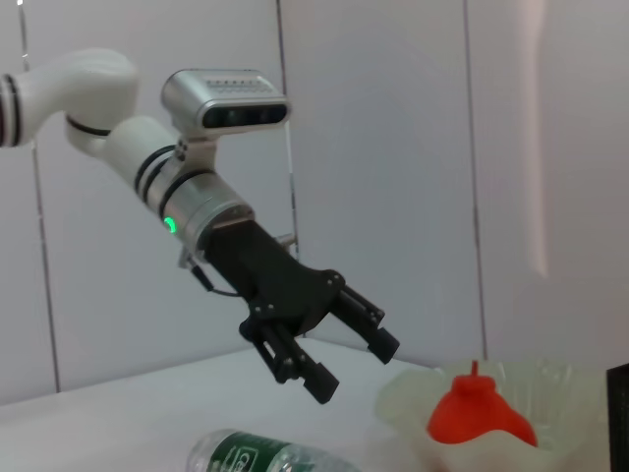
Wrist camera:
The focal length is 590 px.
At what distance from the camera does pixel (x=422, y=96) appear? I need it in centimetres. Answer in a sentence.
Relative to the camera, pixel (x=422, y=96) sits at a depth of 76.3 centimetres.
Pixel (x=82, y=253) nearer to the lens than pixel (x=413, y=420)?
No.
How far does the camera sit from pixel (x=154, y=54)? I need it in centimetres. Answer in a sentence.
In this image, the depth of pixel (x=154, y=54) is roughly 90.7 centimetres.
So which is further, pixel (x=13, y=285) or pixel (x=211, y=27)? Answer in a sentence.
Of the pair pixel (x=13, y=285) and pixel (x=211, y=27), the one farther out is pixel (x=211, y=27).
